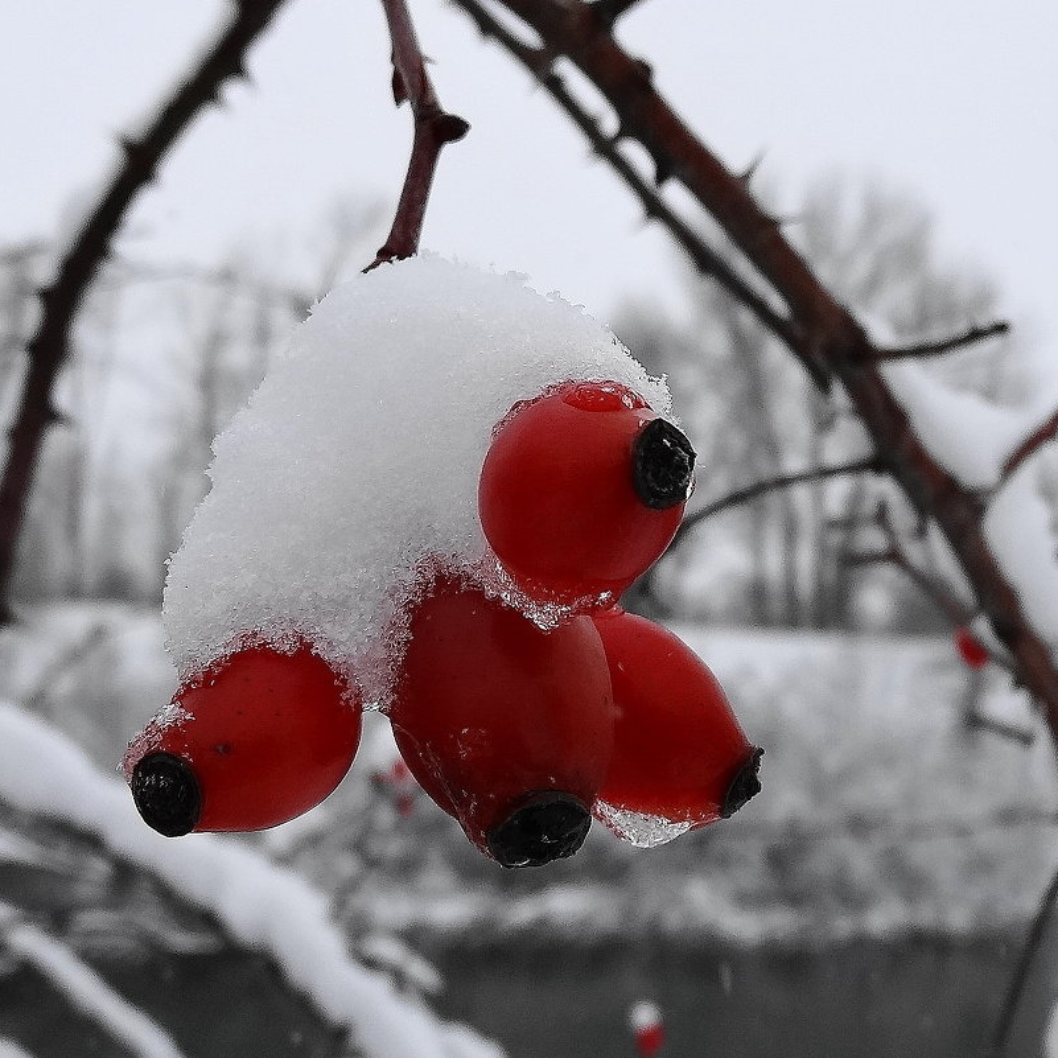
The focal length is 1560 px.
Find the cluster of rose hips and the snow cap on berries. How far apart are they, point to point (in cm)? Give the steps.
Cluster of rose hips: pixel (497, 667), depth ≈ 9.1 cm
Snow cap on berries: pixel (370, 462), depth ≈ 9.6 cm
Difference in the image plane ≈ 1.4 cm
Depth difference = 9.6 - 9.1 = 0.5 cm
Distance = √(difference in the image plane² + depth difference²) = √(1.4² + 0.5²) = 1.5 cm
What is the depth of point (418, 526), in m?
0.096
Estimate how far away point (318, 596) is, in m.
0.095
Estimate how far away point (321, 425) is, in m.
0.097
